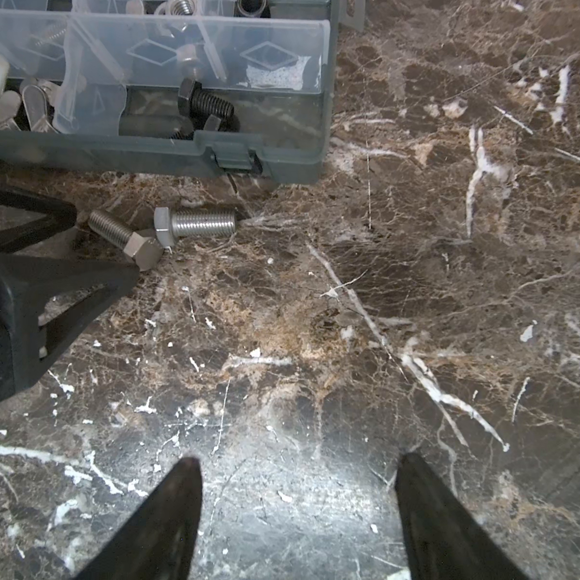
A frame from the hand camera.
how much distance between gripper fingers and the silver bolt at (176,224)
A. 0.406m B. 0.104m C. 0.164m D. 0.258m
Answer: C
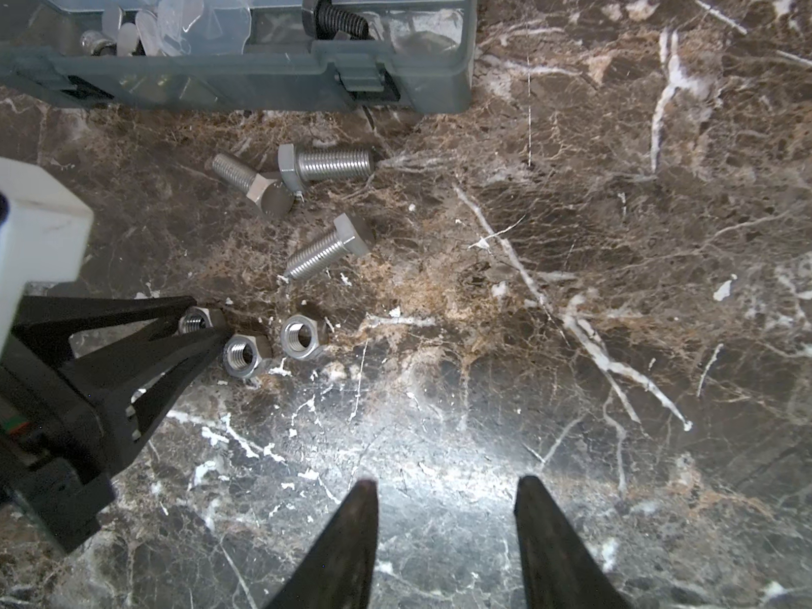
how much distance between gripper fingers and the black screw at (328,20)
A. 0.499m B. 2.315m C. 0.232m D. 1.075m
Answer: C
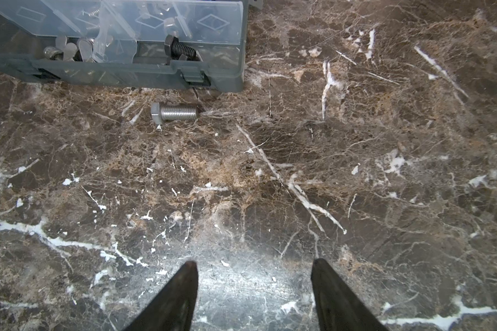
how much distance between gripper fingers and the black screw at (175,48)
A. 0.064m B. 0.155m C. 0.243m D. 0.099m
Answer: C
